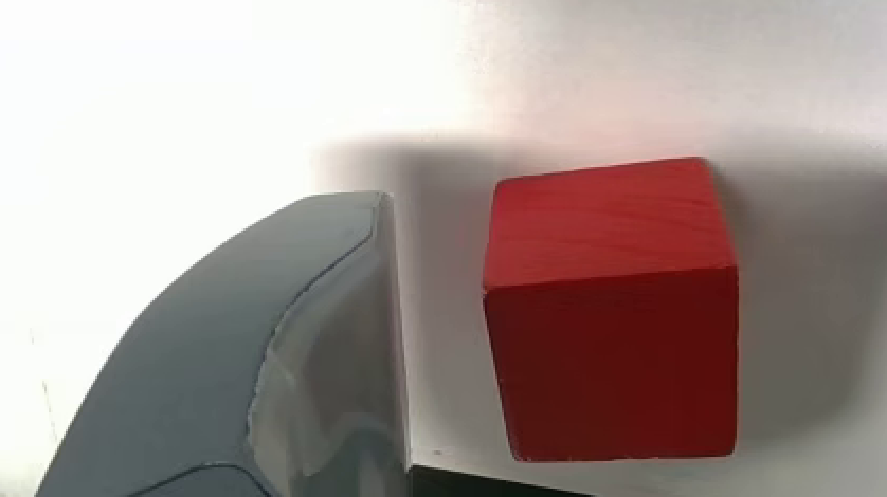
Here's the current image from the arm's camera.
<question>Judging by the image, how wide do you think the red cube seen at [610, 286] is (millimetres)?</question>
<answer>39</answer>
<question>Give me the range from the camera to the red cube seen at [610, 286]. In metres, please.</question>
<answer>0.129</answer>
